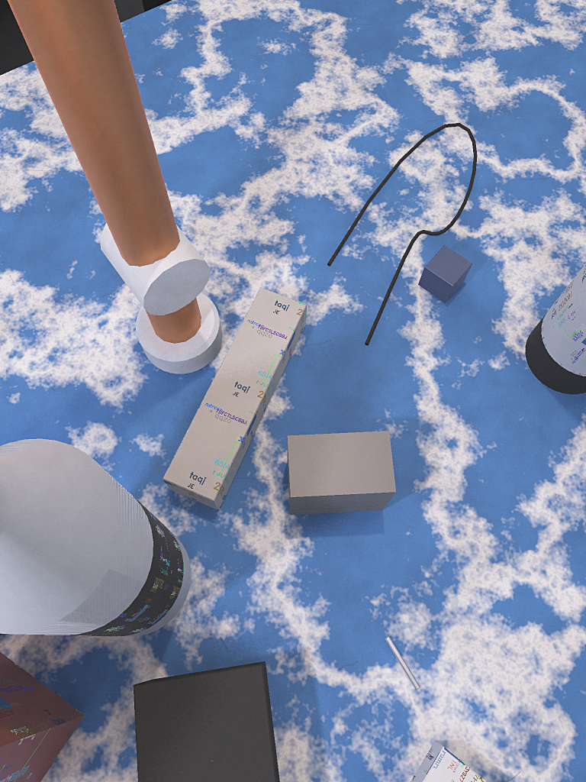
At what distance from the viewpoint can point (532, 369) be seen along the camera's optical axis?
0.571 metres

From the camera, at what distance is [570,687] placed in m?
0.478

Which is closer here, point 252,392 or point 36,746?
point 36,746

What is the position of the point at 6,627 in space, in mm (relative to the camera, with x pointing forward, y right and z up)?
(269, -122, -101)

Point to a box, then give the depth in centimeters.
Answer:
(236, 399), 52.0 centimeters

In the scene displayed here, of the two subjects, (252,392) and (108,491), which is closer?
(108,491)

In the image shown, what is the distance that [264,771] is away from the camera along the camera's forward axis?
398 millimetres

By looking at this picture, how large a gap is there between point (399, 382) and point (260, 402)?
133 millimetres

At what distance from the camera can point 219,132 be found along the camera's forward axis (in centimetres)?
67.3

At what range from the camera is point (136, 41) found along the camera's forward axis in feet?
2.364

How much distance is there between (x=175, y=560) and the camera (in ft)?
1.429

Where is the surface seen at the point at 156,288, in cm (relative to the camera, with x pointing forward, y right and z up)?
(43.5, -9.4, 7.1)

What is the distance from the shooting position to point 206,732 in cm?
40.6

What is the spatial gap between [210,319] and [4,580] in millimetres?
335

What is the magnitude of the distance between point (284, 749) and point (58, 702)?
0.169 metres

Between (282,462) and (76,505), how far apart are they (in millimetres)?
284

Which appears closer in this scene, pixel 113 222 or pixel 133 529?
pixel 133 529

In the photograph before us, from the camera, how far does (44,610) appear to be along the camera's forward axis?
0.267 m
